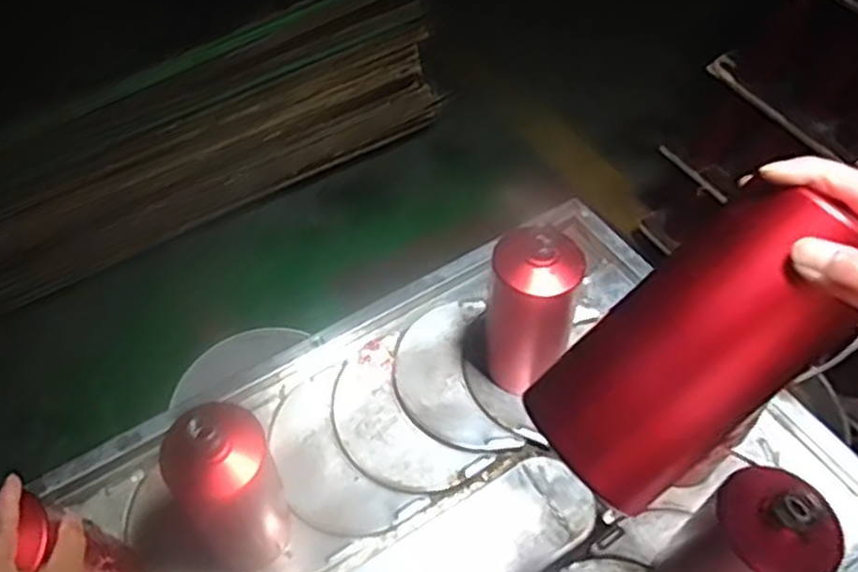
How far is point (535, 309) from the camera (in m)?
0.72
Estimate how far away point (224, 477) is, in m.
0.61
